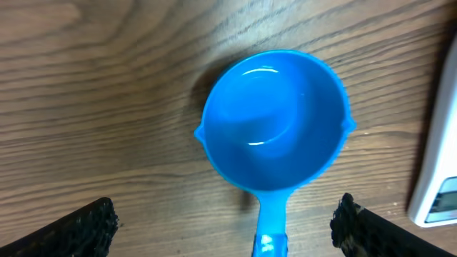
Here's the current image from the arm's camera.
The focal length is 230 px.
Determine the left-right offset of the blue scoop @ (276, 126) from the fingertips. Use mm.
38 mm to the right
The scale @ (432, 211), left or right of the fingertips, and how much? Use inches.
7.3 in to the right
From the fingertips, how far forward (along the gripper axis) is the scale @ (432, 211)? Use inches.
3.3 in
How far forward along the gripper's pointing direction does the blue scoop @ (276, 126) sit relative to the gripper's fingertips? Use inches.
3.7 in
